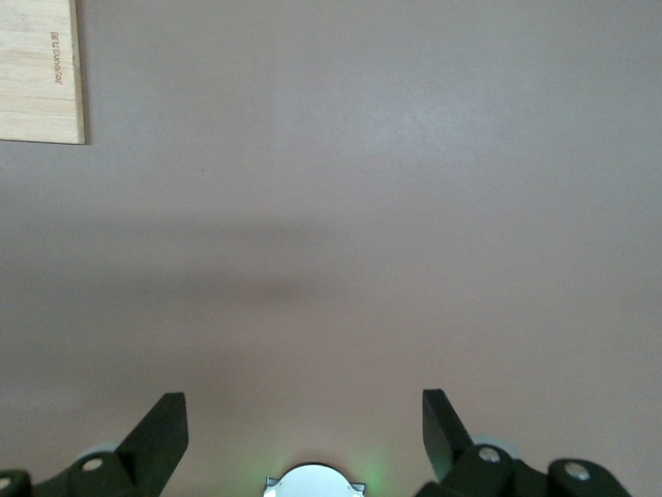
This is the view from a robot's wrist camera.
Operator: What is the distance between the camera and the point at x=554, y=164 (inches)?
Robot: The distance from the camera to the point at x=554, y=164 is 24.2 inches.
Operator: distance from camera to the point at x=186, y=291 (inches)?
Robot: The distance between the lens and the point at x=186, y=291 is 26.4 inches.
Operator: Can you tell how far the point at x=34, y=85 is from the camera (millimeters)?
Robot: The point at x=34, y=85 lies at roughly 589 millimeters from the camera.
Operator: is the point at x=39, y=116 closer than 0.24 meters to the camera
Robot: No.
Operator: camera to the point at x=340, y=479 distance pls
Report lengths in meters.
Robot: Measured from the camera, the point at x=340, y=479 is 0.724 meters away.
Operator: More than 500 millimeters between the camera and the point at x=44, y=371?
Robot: Yes.
